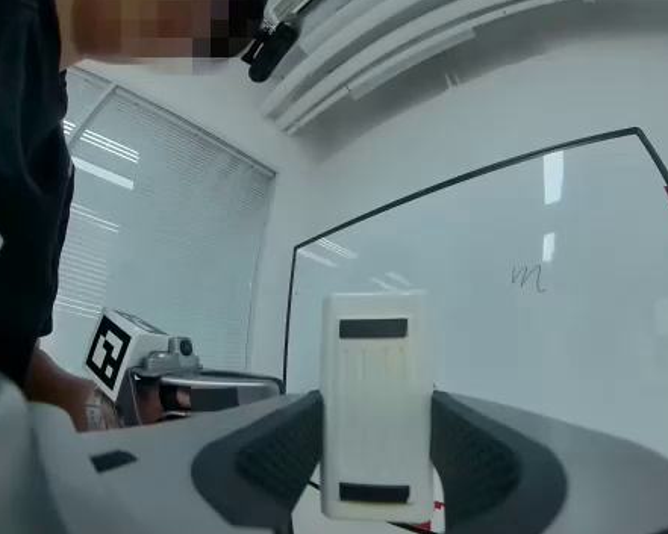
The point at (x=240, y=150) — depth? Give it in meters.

1.307

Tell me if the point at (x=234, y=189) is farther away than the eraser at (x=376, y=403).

yes

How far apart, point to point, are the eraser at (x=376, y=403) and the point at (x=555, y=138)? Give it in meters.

1.143

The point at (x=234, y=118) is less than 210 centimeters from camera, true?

yes

